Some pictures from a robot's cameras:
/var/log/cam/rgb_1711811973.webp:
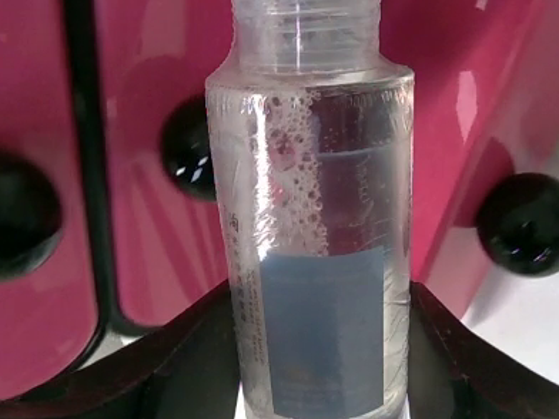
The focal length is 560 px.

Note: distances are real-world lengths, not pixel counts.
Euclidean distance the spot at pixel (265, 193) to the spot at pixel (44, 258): 0.065 m
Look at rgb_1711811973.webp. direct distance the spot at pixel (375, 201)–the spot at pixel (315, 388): 0.043 m
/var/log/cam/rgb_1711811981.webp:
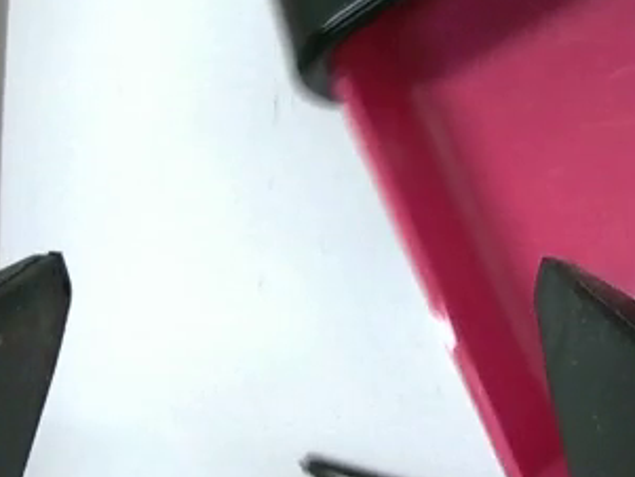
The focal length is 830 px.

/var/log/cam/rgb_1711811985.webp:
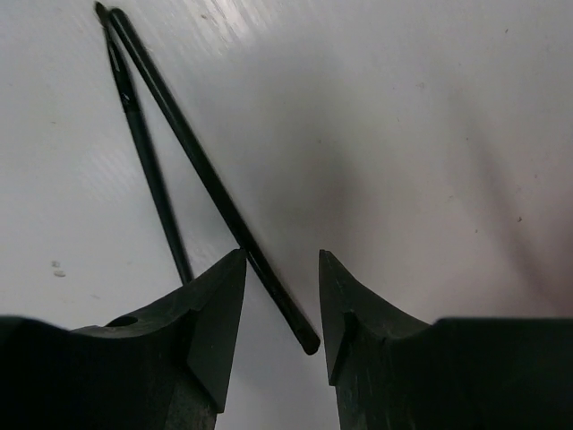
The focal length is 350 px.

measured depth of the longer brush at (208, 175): 0.146 m
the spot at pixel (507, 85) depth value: 0.149 m
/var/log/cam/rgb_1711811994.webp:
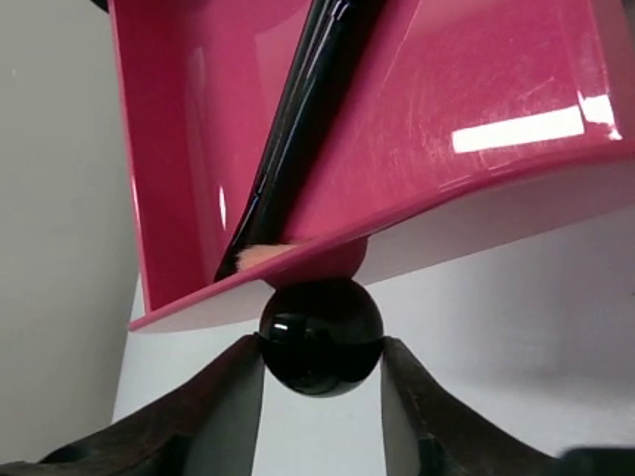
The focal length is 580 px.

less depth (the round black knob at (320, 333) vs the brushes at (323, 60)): the round black knob
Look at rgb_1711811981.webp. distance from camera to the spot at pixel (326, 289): 0.454 m
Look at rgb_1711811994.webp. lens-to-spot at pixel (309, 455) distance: 0.330 m
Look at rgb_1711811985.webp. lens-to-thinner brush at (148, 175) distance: 0.143 m
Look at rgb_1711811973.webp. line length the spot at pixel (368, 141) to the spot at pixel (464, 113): 0.107 m
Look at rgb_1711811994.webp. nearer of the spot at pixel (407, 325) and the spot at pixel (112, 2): the spot at pixel (112, 2)
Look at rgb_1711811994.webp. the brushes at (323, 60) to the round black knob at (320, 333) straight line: 0.073 m
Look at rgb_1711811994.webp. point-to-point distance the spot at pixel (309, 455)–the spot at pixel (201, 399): 0.252 m
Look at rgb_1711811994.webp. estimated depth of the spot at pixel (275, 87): 0.190 m
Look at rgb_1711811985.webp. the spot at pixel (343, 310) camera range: 0.084 m
